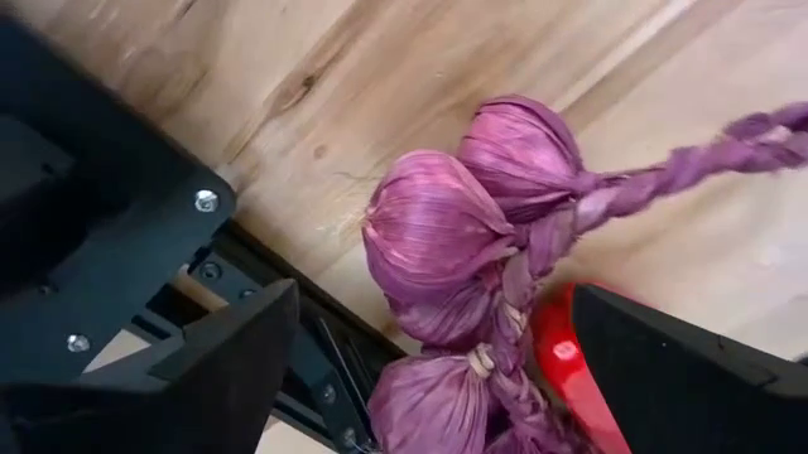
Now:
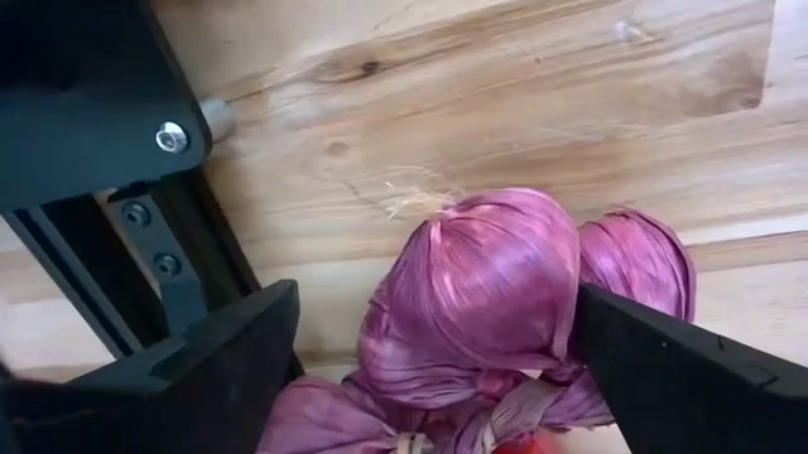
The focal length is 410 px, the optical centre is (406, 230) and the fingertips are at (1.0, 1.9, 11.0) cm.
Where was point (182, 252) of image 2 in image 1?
[256, 284]
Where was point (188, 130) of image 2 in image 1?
[215, 190]
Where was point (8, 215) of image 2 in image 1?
[127, 325]
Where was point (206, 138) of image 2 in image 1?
[229, 191]
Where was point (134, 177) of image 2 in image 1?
[194, 247]
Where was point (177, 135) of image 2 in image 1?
[209, 197]
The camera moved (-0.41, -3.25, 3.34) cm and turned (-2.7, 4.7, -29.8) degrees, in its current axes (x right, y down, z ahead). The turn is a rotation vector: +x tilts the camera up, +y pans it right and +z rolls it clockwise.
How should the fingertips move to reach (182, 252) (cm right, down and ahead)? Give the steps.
Same point in image 1: (256, 284)
Lens distortion: small
Corrected for the turn = (256, 284) rotated by (2.7, -4.7, 29.8) degrees = (216, 174)
Disparity in y = 174 - 252 = -78 px
Pixels from centre = 174 - 230 = -56 px
Depth = (focal length × move down - pixels from centre × move ahead) / disparity = (410 × (-3.25) - (-56) × 3.34) / (-78) = (-1332.5 - (-187.04)) / (-78) = -1145.46 / (-78) = 14.7 cm
Right of the camera = (x - centre x) × depth / focal length = (182 - 406) × 14.7 / 410 = -8.0 cm
Down from the camera = (y - centre y) × depth / focal length = (252 - 230) × 14.7 / 410 = 0.8 cm
Offset = (right, down, depth) - fingertips = (-8.0, 0.8, 14.7) - (1.0, 1.9, 11.0) = (-9.0, -1.1, 3.7) cm
If I closed now, would that point be between the fingertips? no
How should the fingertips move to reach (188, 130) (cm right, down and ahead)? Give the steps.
Same point in image 1: (215, 190)
Lens distortion: small
Corrected for the turn = (215, 190) rotated by (2.7, -4.7, 29.8) degrees = (225, 66)
Disparity in y = 66 - 130 = -64 px
Pixels from centre = 66 - 230 = -164 px
Depth = (focal length × move down - pixels from centre × move ahead) / disparity = (410 × (-3.25) - (-164) × 3.34) / (-64) = (-1332.5 - (-547.76)) / (-64) = -784.74 / (-64) = 12.3 cm
Right of the camera = (x - centre x) × depth / focal length = (188 - 406) × 12.3 / 410 = -6.5 cm
Down from the camera = (y - centre y) × depth / focal length = (130 - 230) × 12.3 / 410 = -3.0 cm
Offset = (right, down, depth) - fingertips = (-6.5, -3.0, 12.3) - (1.0, 1.9, 11.0) = (-7.5, -4.9, 1.3) cm
If I closed now, would that point be between the fingertips? no
